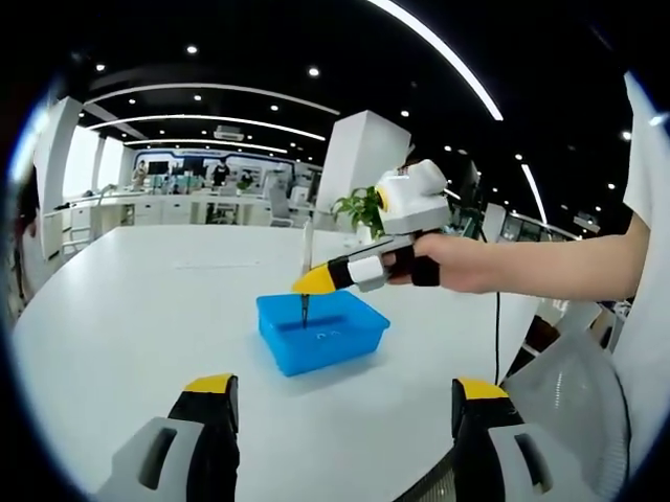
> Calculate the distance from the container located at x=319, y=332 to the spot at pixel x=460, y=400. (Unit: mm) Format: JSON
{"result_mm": 285}
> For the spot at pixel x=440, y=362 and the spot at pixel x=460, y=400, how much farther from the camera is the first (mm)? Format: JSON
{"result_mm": 246}
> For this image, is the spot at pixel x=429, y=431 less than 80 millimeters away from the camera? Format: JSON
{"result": false}
